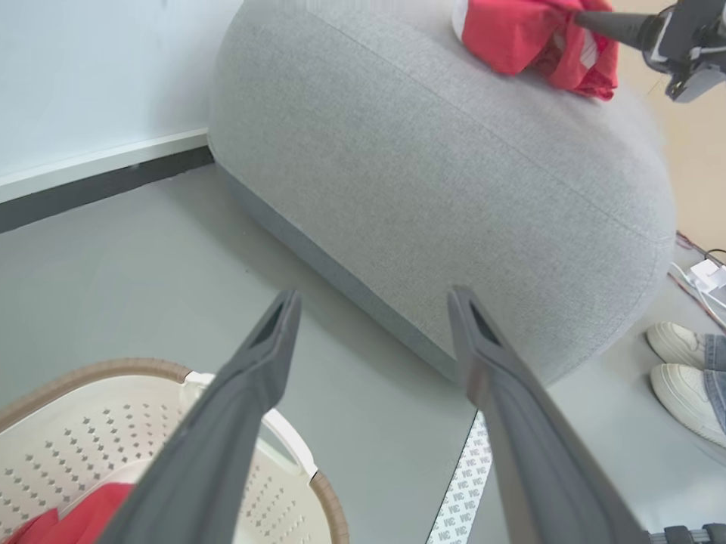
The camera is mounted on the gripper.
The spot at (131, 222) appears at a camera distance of 49.5 cm.
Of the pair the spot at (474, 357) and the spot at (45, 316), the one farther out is the spot at (45, 316).
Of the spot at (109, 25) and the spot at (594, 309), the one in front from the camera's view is the spot at (594, 309).
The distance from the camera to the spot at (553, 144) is 33.5 cm.
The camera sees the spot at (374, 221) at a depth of 39.3 cm.
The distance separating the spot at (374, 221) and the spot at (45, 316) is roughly 35.3 cm.
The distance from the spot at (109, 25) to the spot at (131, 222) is 22.7 cm.
